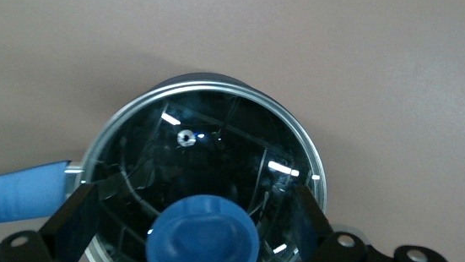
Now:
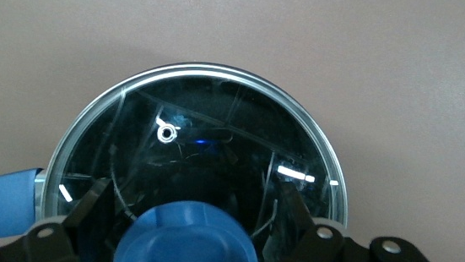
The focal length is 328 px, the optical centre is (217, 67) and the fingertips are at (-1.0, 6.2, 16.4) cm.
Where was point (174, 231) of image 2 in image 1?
[195, 217]
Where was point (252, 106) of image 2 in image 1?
[252, 113]
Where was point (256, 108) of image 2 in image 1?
[255, 115]
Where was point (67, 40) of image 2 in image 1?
[85, 43]
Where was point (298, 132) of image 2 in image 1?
[288, 135]
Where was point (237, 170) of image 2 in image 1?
[236, 165]
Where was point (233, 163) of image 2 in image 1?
[232, 159]
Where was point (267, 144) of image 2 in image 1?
[261, 142]
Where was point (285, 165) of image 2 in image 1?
[275, 160]
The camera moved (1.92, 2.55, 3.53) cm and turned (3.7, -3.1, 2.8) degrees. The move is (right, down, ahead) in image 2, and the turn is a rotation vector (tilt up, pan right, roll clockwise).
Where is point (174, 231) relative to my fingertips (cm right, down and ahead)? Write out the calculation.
Same point in image 1: (195, 217)
Lens distortion: small
Without the rotation = (195, 217) rotated by (-3.7, 3.1, -2.8) degrees = (220, 244)
Disparity in x = 220 - 174 = 46 px
Pixels from centre = 220 - 217 = 3 px
Depth = (focal length * move right - pixels from centre * move ahead) / disparity = (328 * 1.92 - 3 * 3.53) / 46 = (629.76 - 10.59) / 46 = 619.17 / 46 = 13.5 cm
Right of the camera = (x - centre x) * depth / focal length = (174 - 217) * 13.5 / 328 = -1.8 cm
Down from the camera = (y - centre y) * depth / focal length = (231 - 67) * 13.5 / 328 = 6.8 cm
From the fingertips = (right, down, depth) - fingertips = (-1.8, 6.8, 13.5) - (-1.0, 6.2, 16.4) = (-0.8, 0.6, -2.9) cm
Would the fingertips close on that exact spot? maybe
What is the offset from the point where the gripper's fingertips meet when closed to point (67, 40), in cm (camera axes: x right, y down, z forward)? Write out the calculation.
Same point in image 1: (85, 43)
Lens distortion: small
Without the rotation = (85, 43) rotated by (-3.7, 3.1, -2.8) degrees = (105, 70)
Disparity in x = 105 - 67 = 38 px
Pixels from centre = 105 - 217 = -112 px
Depth = (focal length * move right - pixels from centre * move ahead) / disparity = (328 * 1.92 - (-112) * 3.53) / 38 = (629.76 - (-395.36)) / 38 = 1025.12 / 38 = 27.0 cm
Right of the camera = (x - centre x) * depth / focal length = (67 - 217) * 27.0 / 328 = -12.3 cm
Down from the camera = (y - centre y) * depth / focal length = (40 - 67) * 27.0 / 328 = -2.2 cm
From the fingertips = (right, down, depth) - fingertips = (-12.3, -2.2, 27.0) - (-1.0, 6.2, 16.4) = (-11.3, -8.4, 10.6) cm
Would the fingertips close on that exact spot? no
